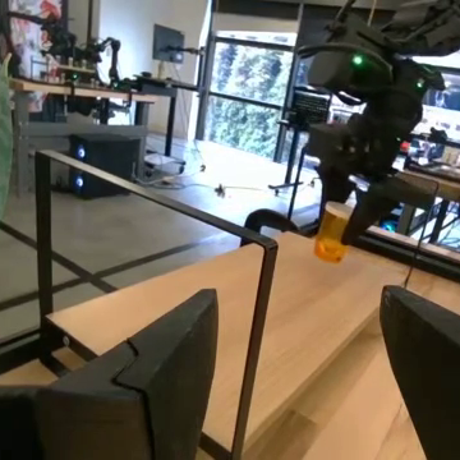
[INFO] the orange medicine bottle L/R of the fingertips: right
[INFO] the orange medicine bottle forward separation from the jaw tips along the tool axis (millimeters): 377
